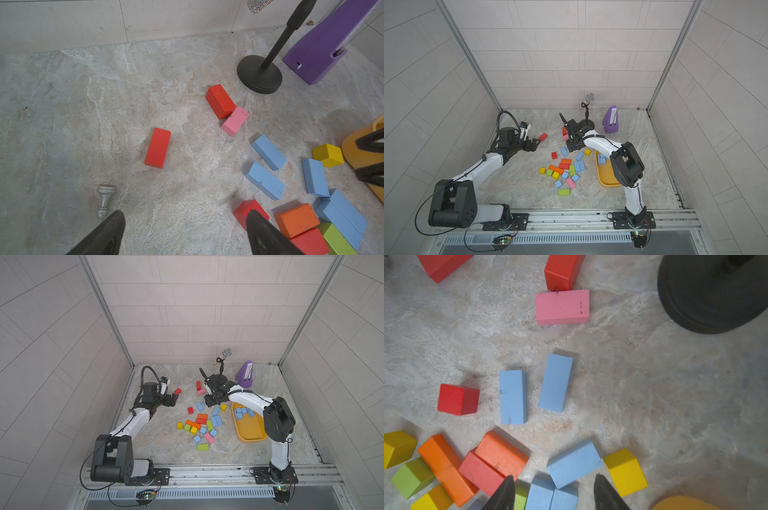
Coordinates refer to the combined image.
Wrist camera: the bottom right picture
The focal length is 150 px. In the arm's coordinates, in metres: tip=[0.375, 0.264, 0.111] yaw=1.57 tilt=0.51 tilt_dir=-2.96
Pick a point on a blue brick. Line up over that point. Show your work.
Blue brick: at (575, 462)
Where the gripper would land: (563, 441)
Gap right in the image: about 0.015 m
Gap up in the image: about -0.019 m
Image right, in the arm's axes = (cos(yaw), sin(yaw)) = (cos(1.57), sin(1.57)) = (0.001, 1.000)
Image up, in the arm's axes = (-sin(yaw), cos(yaw)) = (-1.000, 0.001)
Move = gap right * image right + gap up * image up = 0.015 * (0.001, 1.000) + (-0.019) * (-1.000, 0.001) = (0.019, 0.015) m
Goal = tip + move = (0.375, 0.264) + (0.019, 0.015) = (0.394, 0.279) m
Distance to move = sqrt(0.019^2 + 0.015^2) = 0.024 m
Lined up before moving (within 0.02 m)? 0.024 >= 0.02, so no
